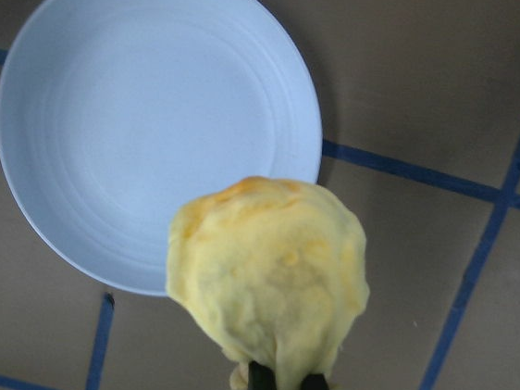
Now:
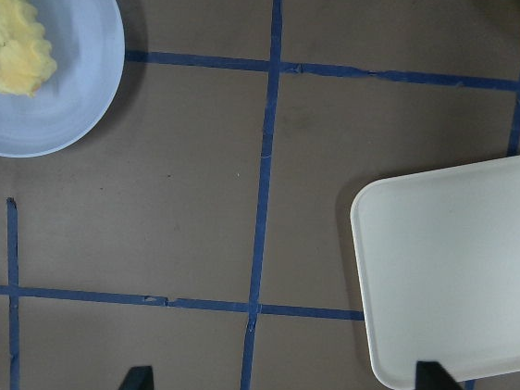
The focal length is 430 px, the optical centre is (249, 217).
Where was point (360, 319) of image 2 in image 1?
out of view
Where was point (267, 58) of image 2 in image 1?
[499, 186]
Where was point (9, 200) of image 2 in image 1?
[107, 296]
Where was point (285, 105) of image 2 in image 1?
[504, 249]
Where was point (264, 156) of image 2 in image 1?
[456, 306]
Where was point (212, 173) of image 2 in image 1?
[382, 315]
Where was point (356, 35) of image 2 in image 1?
out of view
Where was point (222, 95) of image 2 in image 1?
[424, 221]
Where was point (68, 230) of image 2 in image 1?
[176, 347]
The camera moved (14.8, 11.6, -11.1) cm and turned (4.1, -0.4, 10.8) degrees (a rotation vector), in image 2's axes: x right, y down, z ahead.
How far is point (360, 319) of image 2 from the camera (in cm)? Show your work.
Same point in image 1: out of view, so can't triangulate
Estimated depth ≈ 44.1 cm
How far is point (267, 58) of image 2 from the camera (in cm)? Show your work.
Same point in image 1: (499, 186)
Lens distortion: small
With the camera's turn undone = (499, 186) rotated by (-4.1, 0.4, -10.8) degrees = (494, 170)
Shift in x = 494 − 267 = 227 px
Pixels from centre = 494 − 249 = 245 px
Depth = (focal length × move right − pixels from centre × move ahead) / shift = (430 × 14.8 − 245 × (-11.1)) / 227 = (6364 − (-2719.5)) / 227 = 9083.5 / 227 = 40.0 cm
